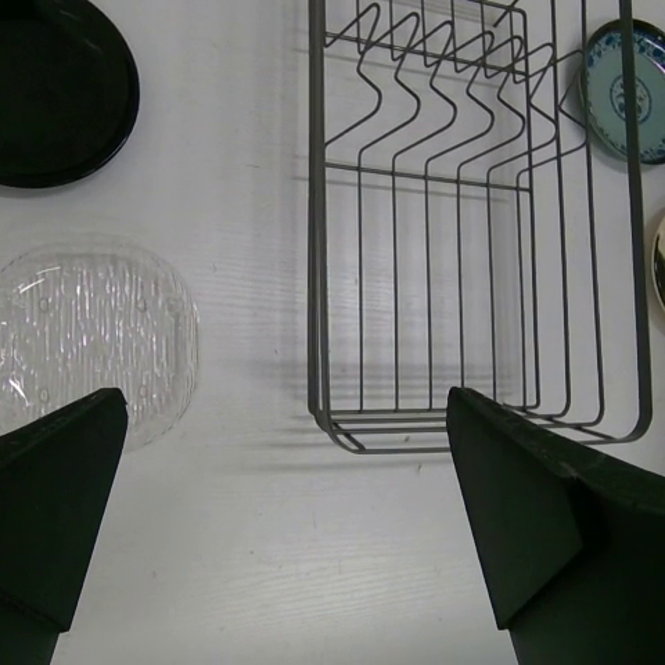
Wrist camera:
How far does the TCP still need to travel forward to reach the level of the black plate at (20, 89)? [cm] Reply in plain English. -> Along the gripper's pointing direction, the black plate at (20, 89) lies ahead of the fingertips by 28.6 centimetres.
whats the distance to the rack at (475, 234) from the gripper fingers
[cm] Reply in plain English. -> Measured at the fingertips, my distance to the rack at (475, 234) is 37.8 centimetres.
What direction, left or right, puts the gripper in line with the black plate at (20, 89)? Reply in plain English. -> Aligning the TCP with the black plate at (20, 89) requires a shift to the left.
